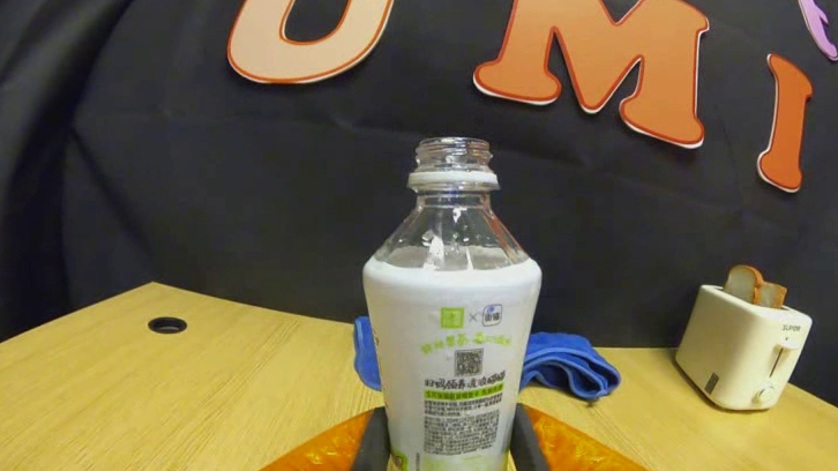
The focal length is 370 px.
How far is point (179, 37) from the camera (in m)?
0.417
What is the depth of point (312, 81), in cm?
43.9
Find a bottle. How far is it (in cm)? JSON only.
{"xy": [449, 273], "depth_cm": 9.4}
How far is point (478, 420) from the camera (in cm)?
10.5
